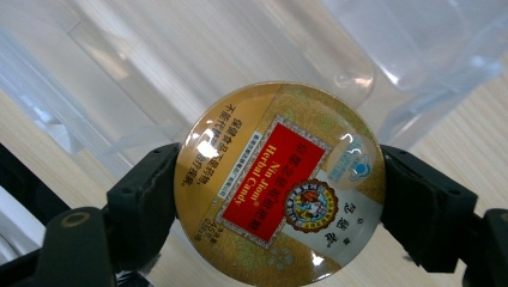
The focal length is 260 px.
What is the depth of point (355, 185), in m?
0.07
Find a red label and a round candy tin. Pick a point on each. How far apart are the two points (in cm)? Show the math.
Red label: at (290, 156), depth ~ 7.2 cm
Round candy tin: at (279, 176), depth ~ 7.2 cm
Difference across the image ~ 0.6 cm
Depth difference = 7.2 - 7.2 = 0.0 cm
Total distance = sqrt(difference across the image**2 + depth difference**2) = sqrt(0.6**2 + 0.0**2) = 0.6 cm
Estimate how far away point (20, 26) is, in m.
0.21
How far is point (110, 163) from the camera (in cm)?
22.3
